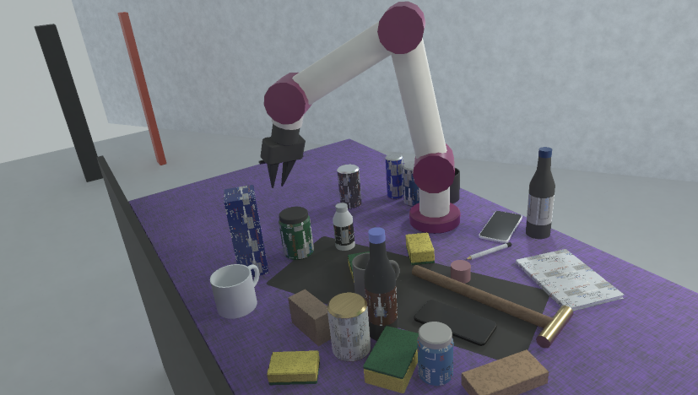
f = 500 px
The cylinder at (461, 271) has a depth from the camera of 111.5 centimetres.
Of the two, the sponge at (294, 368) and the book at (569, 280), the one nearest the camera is the sponge.
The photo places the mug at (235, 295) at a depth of 106.2 centimetres.
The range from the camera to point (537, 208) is 123.9 centimetres.
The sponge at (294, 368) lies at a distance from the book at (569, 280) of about 62.2 centimetres.
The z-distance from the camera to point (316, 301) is 100.6 centimetres.
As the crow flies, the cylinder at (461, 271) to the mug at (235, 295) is 49.4 centimetres.
